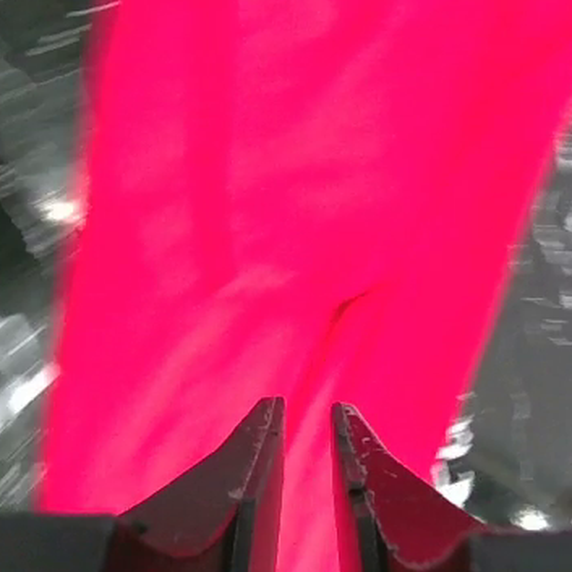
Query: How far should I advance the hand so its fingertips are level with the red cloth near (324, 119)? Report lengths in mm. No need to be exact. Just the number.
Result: 139
